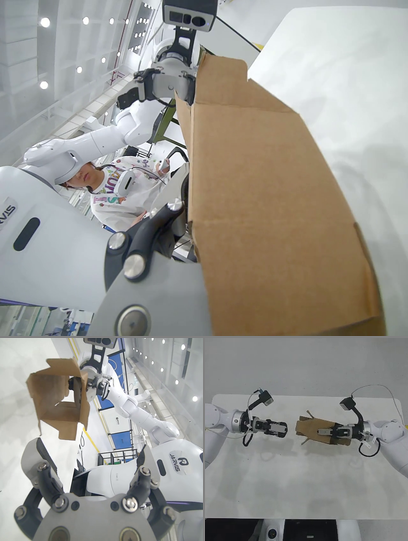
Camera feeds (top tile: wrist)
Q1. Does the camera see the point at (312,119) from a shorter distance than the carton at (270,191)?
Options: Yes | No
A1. No

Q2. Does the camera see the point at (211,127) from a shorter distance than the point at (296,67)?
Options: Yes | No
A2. Yes

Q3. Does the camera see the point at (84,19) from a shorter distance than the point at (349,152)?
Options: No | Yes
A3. No

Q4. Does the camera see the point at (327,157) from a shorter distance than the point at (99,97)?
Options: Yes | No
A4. Yes

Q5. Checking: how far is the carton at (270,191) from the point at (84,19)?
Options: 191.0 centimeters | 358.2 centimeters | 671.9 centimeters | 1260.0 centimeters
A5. 671.9 centimeters

